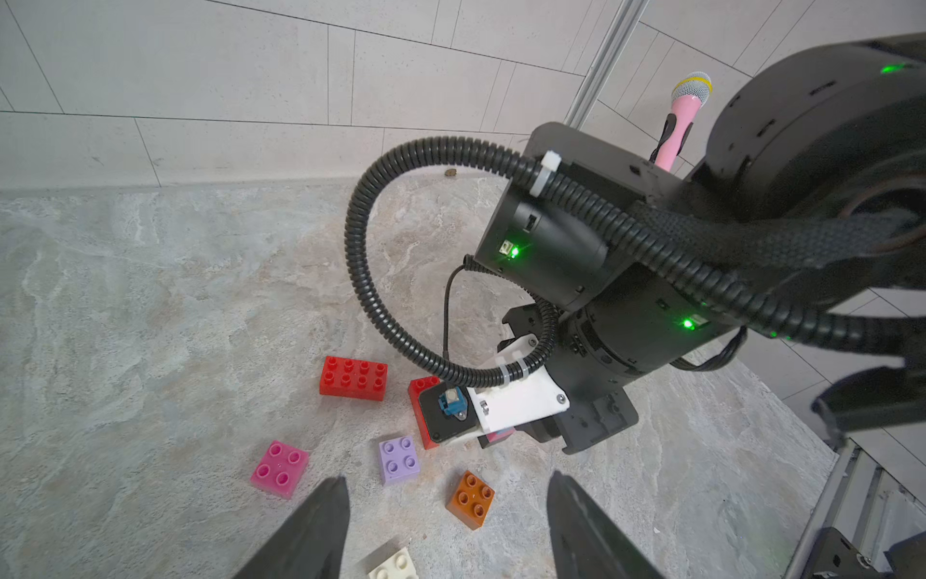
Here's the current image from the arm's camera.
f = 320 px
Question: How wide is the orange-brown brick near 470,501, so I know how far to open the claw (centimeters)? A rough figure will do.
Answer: approx. 3 cm

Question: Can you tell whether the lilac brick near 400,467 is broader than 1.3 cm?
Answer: yep

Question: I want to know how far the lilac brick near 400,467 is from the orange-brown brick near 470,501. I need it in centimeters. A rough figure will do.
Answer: approx. 7 cm

